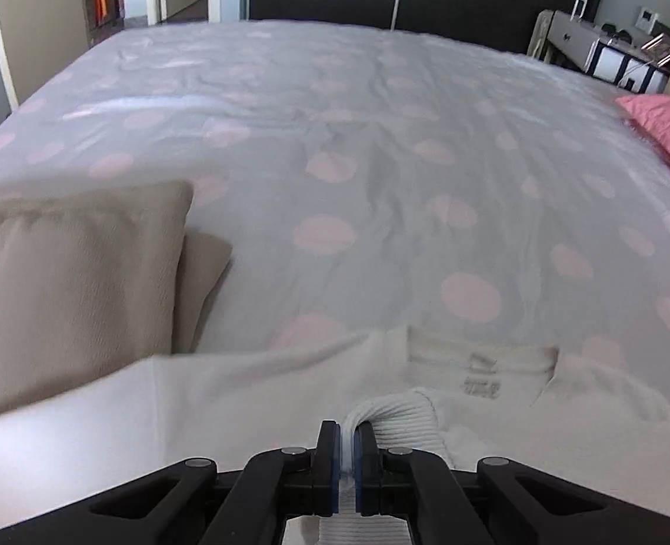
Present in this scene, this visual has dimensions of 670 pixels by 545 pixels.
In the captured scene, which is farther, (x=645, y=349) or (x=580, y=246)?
(x=580, y=246)

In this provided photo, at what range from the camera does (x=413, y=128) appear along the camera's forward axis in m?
0.698

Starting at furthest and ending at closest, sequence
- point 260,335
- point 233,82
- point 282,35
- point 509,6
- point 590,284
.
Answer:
point 509,6 > point 282,35 > point 233,82 > point 590,284 > point 260,335

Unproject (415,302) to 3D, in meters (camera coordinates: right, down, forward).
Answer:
(0.080, 0.030, 0.432)

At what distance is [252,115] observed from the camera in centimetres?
67.8

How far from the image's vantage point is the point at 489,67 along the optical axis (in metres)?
1.010

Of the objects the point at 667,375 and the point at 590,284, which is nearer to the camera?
the point at 667,375

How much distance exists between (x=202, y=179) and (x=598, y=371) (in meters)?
0.526

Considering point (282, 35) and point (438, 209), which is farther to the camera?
point (282, 35)

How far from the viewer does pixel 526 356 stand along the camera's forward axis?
39.6 cm

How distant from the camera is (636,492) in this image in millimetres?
298

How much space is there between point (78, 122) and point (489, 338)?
0.763m

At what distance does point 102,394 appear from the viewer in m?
0.249

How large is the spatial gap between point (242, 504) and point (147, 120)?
729 mm

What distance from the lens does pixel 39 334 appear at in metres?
0.281

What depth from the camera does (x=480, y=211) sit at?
0.552 meters

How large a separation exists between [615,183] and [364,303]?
0.590 meters

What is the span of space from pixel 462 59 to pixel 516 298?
0.832 meters

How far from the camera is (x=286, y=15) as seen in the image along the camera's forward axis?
6.288 feet

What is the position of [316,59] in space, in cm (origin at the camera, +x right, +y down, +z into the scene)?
(-4.3, -47.4, 88.9)

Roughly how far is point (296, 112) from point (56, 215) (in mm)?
443

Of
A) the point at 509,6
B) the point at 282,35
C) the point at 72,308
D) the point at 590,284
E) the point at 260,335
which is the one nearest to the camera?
the point at 72,308

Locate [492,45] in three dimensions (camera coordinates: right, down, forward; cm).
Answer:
(78.2, -119.0, 192.9)
